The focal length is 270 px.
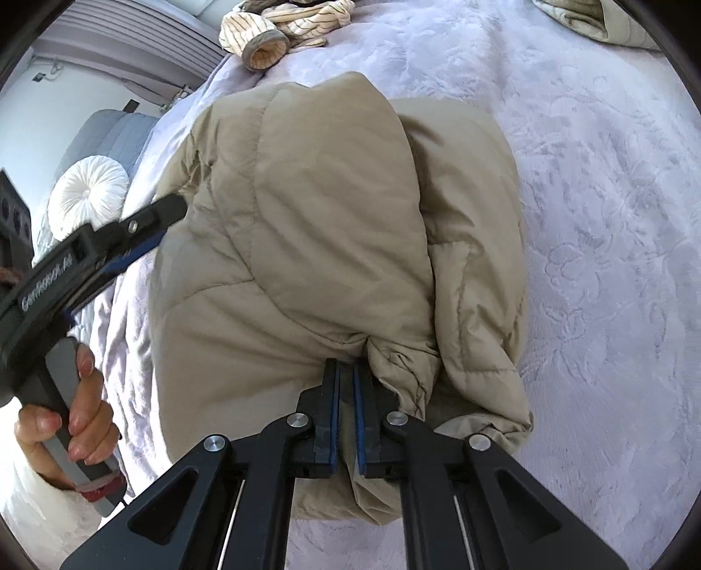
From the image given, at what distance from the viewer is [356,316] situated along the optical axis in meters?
0.107

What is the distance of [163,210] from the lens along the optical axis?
0.126 m

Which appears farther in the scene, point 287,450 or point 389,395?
point 389,395

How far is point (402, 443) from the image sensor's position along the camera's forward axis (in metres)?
0.069

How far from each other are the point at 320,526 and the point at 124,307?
24.34 inches

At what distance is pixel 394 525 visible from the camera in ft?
0.428

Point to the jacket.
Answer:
(307, 219)

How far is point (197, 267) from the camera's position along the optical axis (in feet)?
0.400

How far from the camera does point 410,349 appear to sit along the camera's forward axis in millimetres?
109

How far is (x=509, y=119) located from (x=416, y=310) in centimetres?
19.2

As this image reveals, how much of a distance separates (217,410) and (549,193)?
23.2cm

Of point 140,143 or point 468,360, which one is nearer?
point 468,360

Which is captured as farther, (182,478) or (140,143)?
(140,143)

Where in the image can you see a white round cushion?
(90, 193)

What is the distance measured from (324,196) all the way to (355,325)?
0.178ft

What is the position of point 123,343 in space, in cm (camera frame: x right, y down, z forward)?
(-48.8, 9.9, 44.7)

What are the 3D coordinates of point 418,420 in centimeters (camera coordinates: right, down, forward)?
(2.4, 3.8, 7.6)

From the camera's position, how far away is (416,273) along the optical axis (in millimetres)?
110

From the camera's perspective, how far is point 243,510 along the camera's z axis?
4.3 cm
